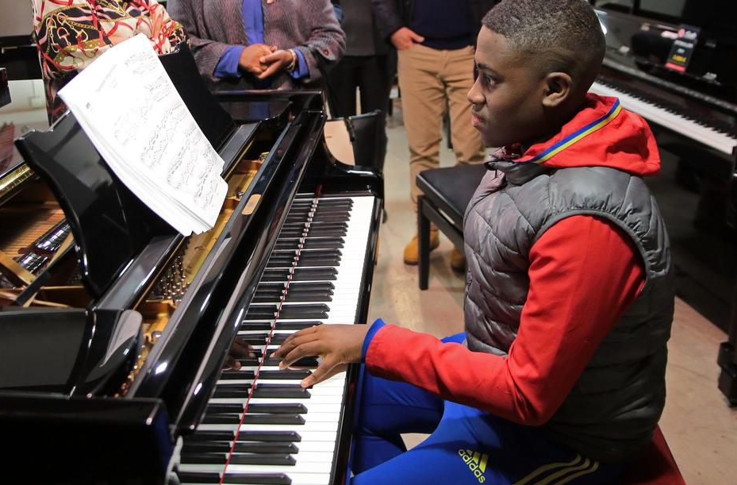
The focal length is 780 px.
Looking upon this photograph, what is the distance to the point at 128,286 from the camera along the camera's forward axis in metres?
1.18

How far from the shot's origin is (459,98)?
11.3 feet

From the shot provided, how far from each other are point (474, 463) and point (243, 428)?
15.8 inches

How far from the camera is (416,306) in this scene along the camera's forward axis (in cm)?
320

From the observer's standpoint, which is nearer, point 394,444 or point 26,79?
point 394,444

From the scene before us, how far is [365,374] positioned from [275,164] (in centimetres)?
49

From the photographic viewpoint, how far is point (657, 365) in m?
1.32

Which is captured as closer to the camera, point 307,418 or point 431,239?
point 307,418

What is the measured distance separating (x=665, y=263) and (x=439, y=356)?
0.37 m

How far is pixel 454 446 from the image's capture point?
1341 millimetres

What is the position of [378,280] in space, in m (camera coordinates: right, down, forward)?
(0.04, 0.17, 3.44)

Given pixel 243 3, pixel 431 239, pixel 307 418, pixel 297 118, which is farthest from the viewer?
pixel 431 239

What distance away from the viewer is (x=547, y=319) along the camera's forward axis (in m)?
1.13

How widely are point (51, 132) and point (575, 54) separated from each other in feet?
2.67

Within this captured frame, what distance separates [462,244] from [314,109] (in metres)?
1.00

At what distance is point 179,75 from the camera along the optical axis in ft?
5.42

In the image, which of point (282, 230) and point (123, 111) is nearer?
point (123, 111)

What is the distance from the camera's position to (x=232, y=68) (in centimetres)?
253

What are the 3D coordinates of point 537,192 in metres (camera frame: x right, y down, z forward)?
(0.25, -0.08, 1.18)

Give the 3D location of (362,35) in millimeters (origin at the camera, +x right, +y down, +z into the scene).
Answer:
(-28, -1035, 3836)

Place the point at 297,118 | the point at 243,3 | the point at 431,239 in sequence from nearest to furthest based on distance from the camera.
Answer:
the point at 297,118, the point at 243,3, the point at 431,239

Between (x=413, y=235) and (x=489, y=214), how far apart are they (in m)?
2.56

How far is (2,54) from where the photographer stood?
296 cm
